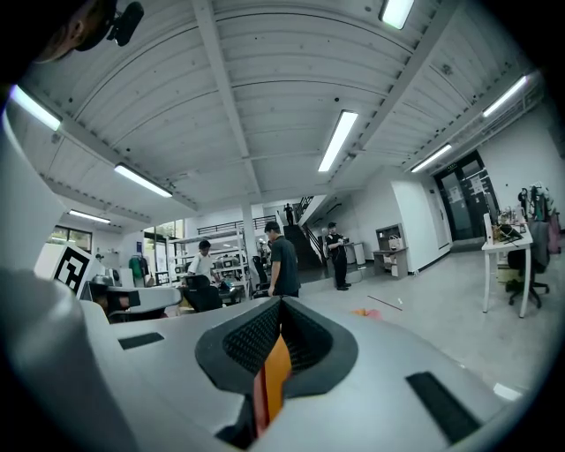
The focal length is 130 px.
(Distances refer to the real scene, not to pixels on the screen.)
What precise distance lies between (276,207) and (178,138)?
5.69 meters

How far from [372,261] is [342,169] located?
3058 millimetres

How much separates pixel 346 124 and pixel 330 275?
3492 mm

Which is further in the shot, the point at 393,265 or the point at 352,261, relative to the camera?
the point at 352,261

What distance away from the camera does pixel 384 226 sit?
10.360 feet

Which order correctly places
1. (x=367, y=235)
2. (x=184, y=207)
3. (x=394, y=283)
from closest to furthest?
(x=394, y=283), (x=184, y=207), (x=367, y=235)

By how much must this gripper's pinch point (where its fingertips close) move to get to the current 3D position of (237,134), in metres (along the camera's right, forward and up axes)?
(-0.563, 1.302, 1.247)

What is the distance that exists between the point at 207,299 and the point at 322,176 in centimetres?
337.9

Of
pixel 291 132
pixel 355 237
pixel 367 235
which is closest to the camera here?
pixel 291 132

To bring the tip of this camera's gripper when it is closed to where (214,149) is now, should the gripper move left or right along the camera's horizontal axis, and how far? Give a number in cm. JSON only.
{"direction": "left", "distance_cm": 106.6}

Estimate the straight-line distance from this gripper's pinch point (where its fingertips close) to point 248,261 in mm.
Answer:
3224

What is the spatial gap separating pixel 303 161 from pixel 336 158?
0.72 meters

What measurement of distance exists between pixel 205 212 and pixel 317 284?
3.62 meters

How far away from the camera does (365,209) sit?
3.83 meters

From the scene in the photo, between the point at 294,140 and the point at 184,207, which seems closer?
the point at 294,140

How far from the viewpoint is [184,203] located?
284.2cm

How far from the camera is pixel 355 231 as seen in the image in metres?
4.48

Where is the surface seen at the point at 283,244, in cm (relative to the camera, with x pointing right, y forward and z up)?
(0.3, 150.2, -16.8)

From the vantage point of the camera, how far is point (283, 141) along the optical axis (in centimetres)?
190.1

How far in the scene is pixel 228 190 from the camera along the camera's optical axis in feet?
9.89

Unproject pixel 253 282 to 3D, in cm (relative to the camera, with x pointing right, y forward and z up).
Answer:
(-70.6, 300.8, -123.1)

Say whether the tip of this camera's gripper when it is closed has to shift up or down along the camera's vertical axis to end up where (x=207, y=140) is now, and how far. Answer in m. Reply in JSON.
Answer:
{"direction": "up", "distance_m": 1.334}

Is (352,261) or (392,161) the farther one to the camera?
(352,261)

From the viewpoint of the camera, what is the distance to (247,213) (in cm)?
337.5

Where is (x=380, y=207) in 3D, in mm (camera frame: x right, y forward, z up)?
(2694, 3189, 644)

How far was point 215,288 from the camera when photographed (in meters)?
1.36

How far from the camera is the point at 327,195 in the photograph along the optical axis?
3802mm
